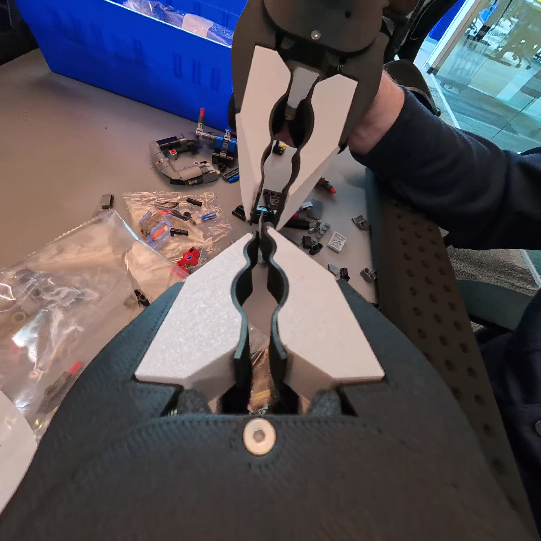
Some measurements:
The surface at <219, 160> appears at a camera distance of 30.7 centimetres.
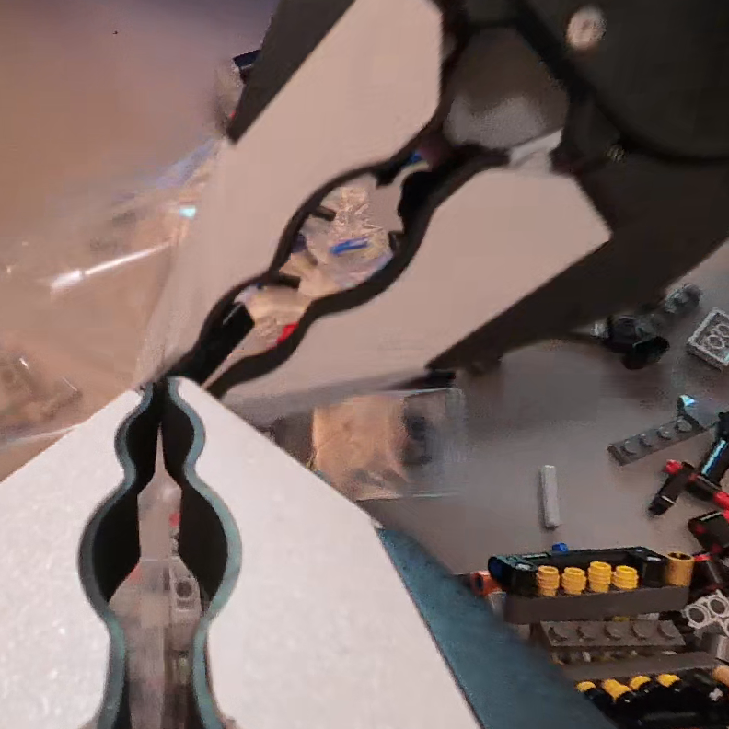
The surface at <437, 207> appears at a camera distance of 15.8 centimetres.
